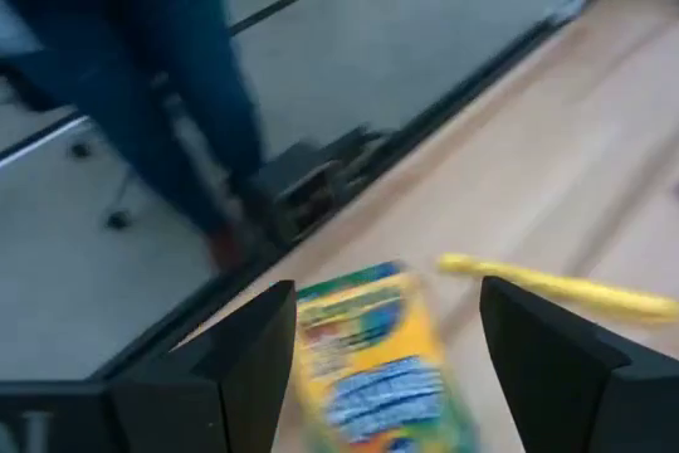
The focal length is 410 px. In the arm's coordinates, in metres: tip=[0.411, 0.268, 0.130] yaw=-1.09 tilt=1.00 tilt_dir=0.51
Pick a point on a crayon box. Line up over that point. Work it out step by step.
Crayon box: pixel (370, 352)
Spot straight below the gripper: (372, 396)
Offset right in the image ≈ -0.001 m
Offset up in the image ≈ 0.021 m
Image right, in the arm's axes = (cos(yaw), sin(yaw)) = (cos(-1.09), sin(-1.09)) = (0.462, -0.887)
Image up, in the arm's axes = (-sin(yaw), cos(yaw)) = (0.887, 0.462)
Move = offset right × image right + offset up × image up = -0.001 × (0.462, -0.887) + 0.021 × (0.887, 0.462) = (0.018, 0.011) m
Goal = tip + move = (0.411, 0.268) + (0.018, 0.011) = (0.429, 0.279) m
Length of the move = √(0.018² + 0.011²) = 0.021 m
Lined up to begin with (within 0.02 m)? 0.021 ≥ 0.02, so no
